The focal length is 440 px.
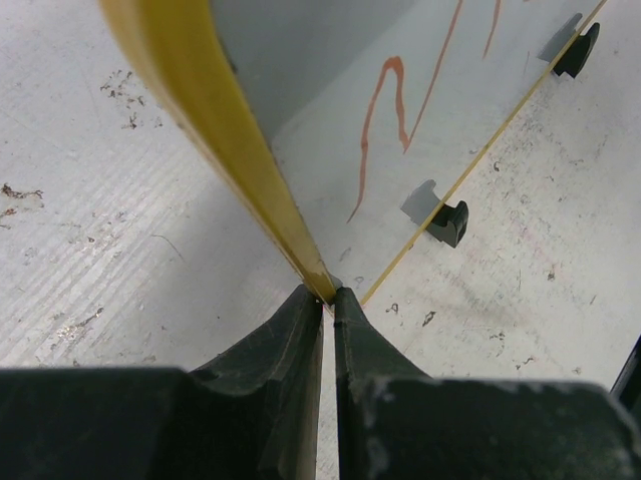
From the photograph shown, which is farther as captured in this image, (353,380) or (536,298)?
(536,298)

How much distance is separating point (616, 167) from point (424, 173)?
0.158 meters

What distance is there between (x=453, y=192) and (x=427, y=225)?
3.0 centimetres

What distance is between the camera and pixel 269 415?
0.193 feet

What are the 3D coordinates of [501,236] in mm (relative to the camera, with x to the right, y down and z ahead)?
(113, -2, 264)

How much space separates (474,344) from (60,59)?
10.16 inches

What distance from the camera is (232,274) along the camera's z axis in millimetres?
213

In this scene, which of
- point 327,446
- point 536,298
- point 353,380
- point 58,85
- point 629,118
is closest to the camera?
point 353,380

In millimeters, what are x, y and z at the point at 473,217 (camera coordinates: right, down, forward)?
(93, -13, 258)

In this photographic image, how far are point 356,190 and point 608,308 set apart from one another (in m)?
0.210

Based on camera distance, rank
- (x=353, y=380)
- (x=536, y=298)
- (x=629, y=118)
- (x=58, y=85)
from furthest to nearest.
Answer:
(x=629, y=118)
(x=536, y=298)
(x=58, y=85)
(x=353, y=380)

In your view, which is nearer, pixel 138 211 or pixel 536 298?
pixel 138 211

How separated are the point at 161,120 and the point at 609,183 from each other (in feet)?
0.956

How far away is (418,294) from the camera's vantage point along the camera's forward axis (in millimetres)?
246

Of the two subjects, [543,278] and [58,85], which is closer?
[58,85]

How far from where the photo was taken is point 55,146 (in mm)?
190

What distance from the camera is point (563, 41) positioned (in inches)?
11.00

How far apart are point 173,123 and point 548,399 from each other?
0.204 m

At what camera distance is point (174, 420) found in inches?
1.41

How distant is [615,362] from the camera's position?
0.298 meters

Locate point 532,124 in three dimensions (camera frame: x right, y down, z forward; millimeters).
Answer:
(136, -74, 272)

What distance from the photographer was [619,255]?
298 mm

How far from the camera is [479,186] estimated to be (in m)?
0.259
